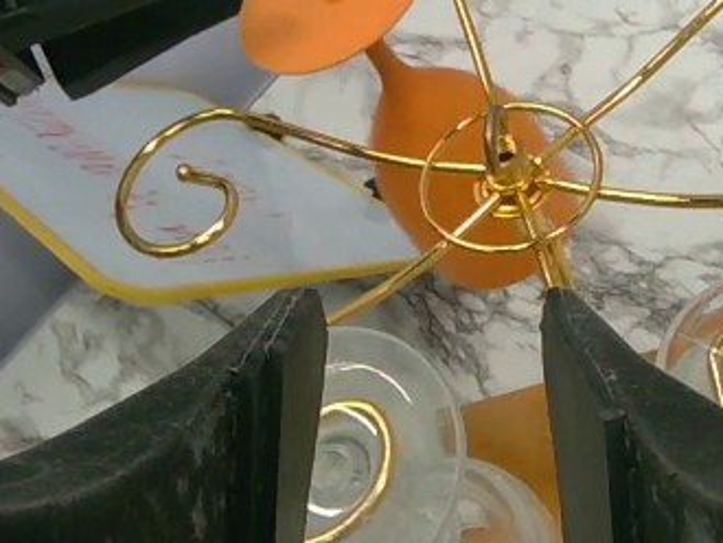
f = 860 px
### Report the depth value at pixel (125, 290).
About 41 centimeters

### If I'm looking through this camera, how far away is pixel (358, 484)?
About 20 centimeters

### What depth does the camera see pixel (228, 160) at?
About 65 centimeters

